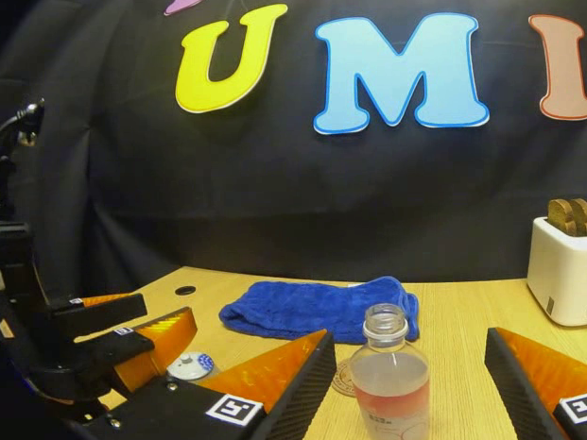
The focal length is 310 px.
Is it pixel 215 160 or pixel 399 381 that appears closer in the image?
pixel 399 381

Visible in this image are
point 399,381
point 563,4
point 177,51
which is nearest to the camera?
point 399,381

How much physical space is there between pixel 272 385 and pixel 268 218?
2.043ft

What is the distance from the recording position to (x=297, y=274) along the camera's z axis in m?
0.723

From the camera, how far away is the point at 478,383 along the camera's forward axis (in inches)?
10.34

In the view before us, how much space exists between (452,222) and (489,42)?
473 millimetres

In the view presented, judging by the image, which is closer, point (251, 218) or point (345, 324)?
point (345, 324)

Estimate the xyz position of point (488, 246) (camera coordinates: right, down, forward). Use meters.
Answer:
(0.398, 0.070, 0.532)

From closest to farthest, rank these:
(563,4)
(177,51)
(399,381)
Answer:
(399,381), (563,4), (177,51)

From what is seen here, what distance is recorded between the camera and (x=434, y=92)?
1.696ft

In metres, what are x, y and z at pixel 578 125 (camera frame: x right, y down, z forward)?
(0.579, -0.237, 0.394)

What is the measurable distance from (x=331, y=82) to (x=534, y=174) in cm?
49.4

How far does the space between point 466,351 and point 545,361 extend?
0.329 meters

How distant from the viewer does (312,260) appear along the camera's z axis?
2.287ft

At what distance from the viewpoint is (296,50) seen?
619 millimetres

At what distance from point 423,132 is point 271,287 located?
47.0 centimetres

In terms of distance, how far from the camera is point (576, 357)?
0.739 feet

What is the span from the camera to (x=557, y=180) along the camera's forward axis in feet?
1.450

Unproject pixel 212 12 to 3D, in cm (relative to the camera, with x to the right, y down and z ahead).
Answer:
(-32.9, -67.5, 70.0)

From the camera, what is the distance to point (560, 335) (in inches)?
11.08

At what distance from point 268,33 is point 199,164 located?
0.409 metres

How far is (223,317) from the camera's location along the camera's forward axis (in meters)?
0.522
